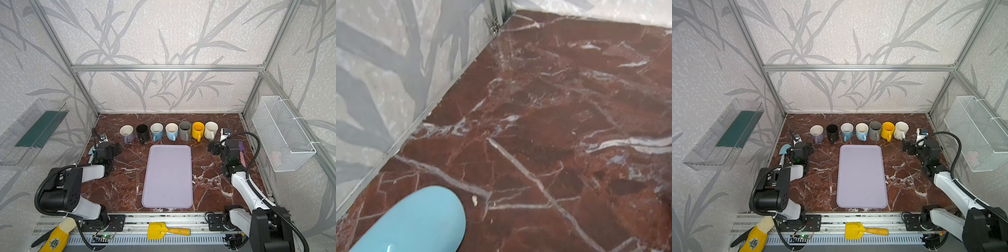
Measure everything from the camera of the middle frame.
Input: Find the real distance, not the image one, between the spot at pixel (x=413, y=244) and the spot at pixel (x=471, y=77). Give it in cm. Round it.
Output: 20 centimetres.
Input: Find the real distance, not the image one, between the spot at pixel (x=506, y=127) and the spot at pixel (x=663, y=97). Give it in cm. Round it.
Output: 16 centimetres.
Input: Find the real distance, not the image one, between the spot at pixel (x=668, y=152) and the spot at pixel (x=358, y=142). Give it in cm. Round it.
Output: 31 centimetres.
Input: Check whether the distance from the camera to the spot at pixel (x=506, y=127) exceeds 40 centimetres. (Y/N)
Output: N.
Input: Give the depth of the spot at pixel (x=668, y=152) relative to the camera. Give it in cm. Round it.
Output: 22 centimetres.
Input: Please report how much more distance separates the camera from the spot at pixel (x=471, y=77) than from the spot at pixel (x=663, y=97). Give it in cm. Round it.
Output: 7 centimetres.
